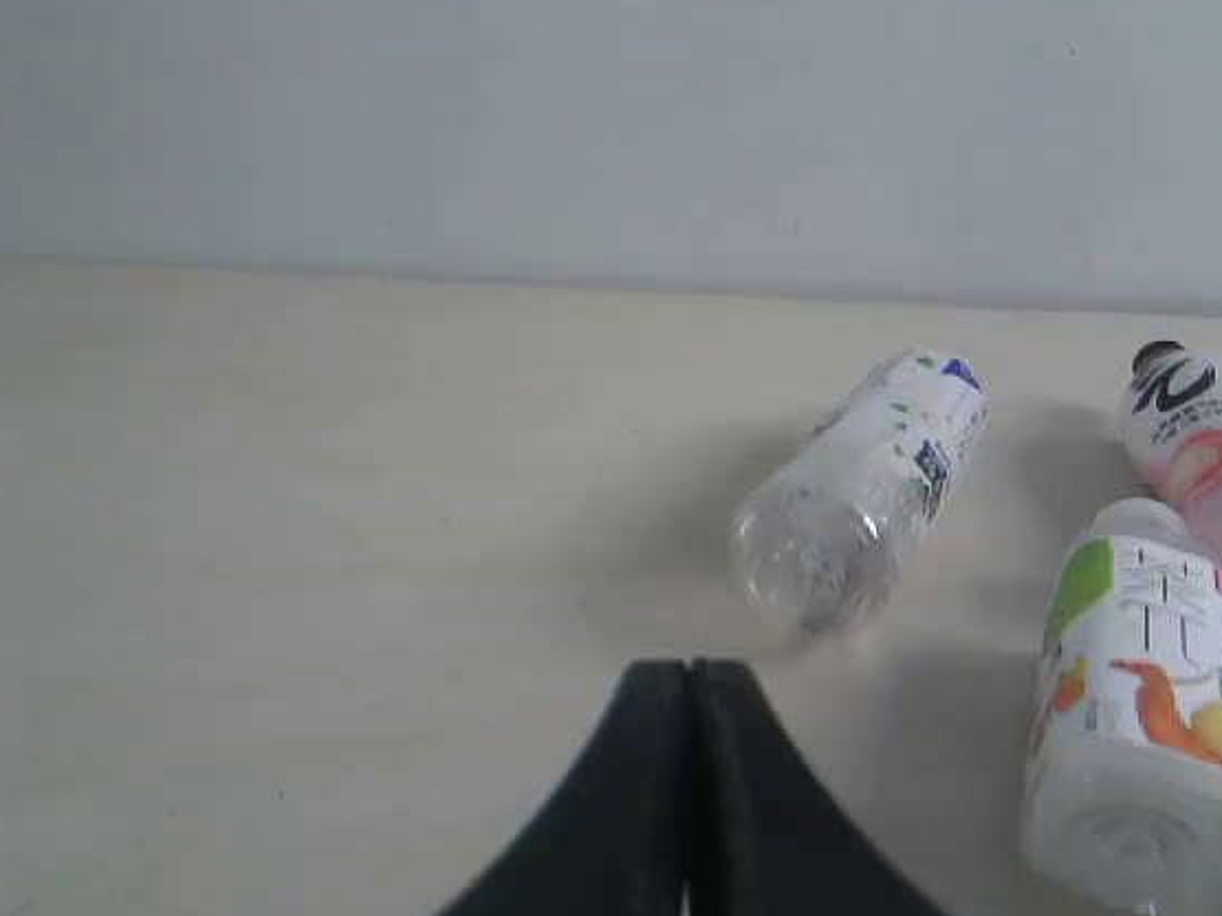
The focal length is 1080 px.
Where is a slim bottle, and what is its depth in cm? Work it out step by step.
Pixel: (866, 489)
Edges: (813, 436), (916, 539)
Apparent size = √((916 − 813)² + (539 − 436)²) = 146 px
Real size ≈ 5.9 cm
Distance from the camera = focal length × real size / apparent size = 1080 × 5.9 / 146 = 43.6 cm
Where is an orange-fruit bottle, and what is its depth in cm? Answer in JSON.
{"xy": [1143, 701], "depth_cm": 32.2}
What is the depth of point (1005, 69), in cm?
66.8
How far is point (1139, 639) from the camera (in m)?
0.347
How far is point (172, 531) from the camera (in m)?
0.443
